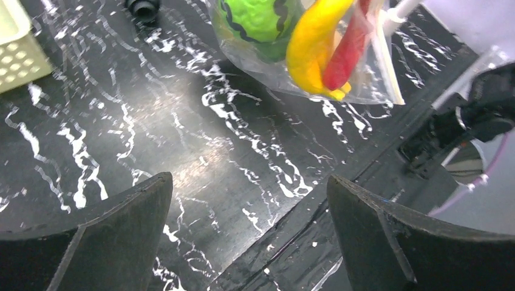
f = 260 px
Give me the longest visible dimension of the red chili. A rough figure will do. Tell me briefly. Roughly 84 mm at its longest.
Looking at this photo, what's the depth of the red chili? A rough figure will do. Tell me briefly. Somewhere near 293 mm.
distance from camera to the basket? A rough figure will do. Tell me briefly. 329 mm or so.
